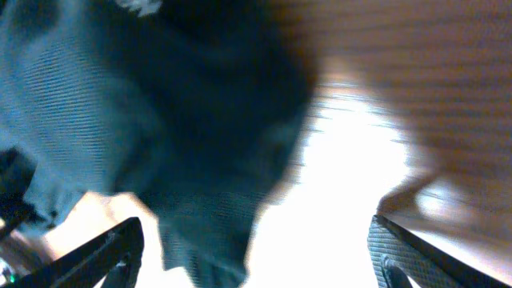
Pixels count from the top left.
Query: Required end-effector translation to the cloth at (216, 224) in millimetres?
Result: left 11 millimetres, up 15 millimetres, back 9 millimetres
